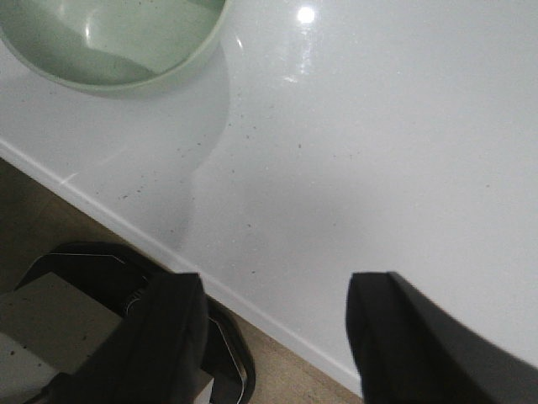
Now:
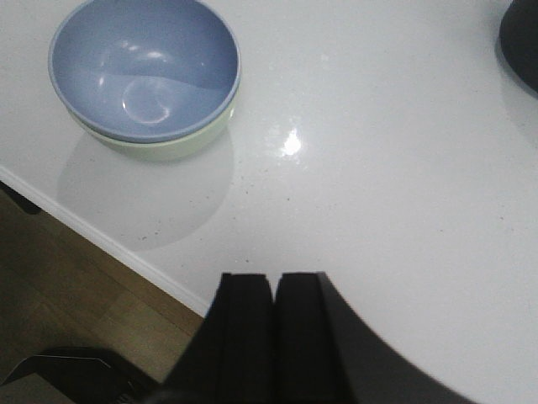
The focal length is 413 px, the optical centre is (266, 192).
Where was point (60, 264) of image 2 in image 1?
hidden
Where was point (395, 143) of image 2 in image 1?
[442, 64]
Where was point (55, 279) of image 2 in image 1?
hidden
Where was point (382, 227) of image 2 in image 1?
[416, 181]
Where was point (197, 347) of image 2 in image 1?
on the gripper
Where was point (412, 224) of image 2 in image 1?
[455, 176]
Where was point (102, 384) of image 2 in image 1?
[118, 278]
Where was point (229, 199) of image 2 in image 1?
[227, 145]
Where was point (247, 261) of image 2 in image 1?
[250, 225]
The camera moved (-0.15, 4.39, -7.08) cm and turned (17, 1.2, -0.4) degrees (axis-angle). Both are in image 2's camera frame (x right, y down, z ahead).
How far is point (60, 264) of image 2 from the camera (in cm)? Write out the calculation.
Same point in image 1: hidden, so can't triangulate
Estimated depth: about 115.0 cm
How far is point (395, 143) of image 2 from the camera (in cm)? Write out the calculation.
Same point in image 1: (442, 64)
Lens distortion: small
With the camera's turn undone = (442, 64) rotated by (-17, -1.2, 0.4) degrees = (425, 192)
Parallax in y = 192 - 143 = 49 px
Pixels from centre = 192 - 192 = 0 px
Depth = (focal length * move down - pixels from centre * move ahead) / parallax = (413 * 4.39 - 0 * (-7.08)) / 49 = (1813.07 - 0) / 49 = 1813.07 / 49 = 37.0 cm
